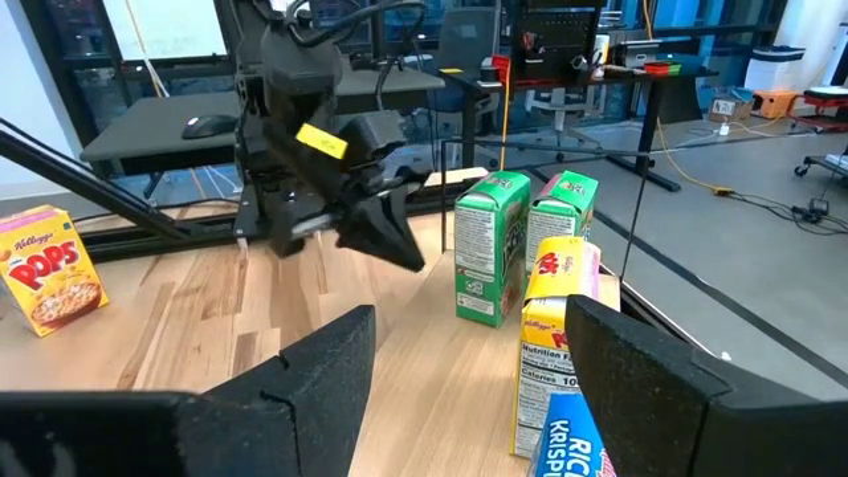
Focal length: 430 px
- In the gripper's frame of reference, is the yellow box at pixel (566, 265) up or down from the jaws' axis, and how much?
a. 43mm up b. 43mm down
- b. 43mm down
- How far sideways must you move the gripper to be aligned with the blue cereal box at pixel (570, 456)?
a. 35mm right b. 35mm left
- a. 35mm right
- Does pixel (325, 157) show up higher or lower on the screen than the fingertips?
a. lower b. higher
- b. higher
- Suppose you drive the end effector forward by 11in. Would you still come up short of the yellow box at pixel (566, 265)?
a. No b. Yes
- a. No
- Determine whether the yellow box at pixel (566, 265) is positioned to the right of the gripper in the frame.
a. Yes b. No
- a. Yes
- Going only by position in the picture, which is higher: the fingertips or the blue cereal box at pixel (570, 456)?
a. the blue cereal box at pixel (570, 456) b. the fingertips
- b. the fingertips
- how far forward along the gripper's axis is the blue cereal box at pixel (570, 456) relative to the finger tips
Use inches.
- 0.4in
